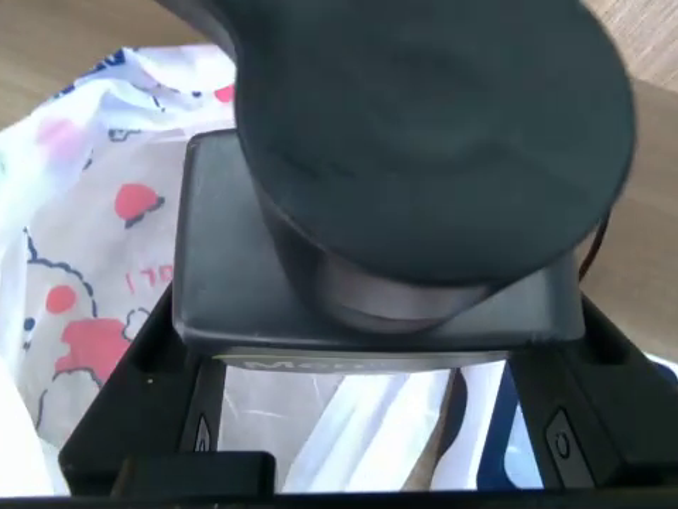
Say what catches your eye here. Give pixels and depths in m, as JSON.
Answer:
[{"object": "bag", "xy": [51, 283], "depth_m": 0.262}]

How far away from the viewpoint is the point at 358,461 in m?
0.216

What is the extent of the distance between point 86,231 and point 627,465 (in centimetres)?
28.9

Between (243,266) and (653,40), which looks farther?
(653,40)

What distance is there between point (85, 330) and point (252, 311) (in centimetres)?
23.4

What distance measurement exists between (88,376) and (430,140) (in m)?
0.268

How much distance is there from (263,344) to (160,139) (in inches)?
9.79

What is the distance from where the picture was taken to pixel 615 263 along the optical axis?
31.8 cm

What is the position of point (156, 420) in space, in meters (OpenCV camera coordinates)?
(-0.029, 0.026, 0.072)

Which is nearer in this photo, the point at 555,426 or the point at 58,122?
the point at 555,426

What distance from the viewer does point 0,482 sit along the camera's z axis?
14.0cm

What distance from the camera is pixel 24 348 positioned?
24.6 cm

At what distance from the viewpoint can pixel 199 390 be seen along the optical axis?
0.262ft

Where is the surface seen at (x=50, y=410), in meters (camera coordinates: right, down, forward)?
(-0.157, 0.085, 0.243)

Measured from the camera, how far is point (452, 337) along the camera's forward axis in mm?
75

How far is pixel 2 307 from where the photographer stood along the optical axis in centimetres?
23.6

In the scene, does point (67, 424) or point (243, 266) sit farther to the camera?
point (67, 424)

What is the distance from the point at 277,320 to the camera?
2.81 inches
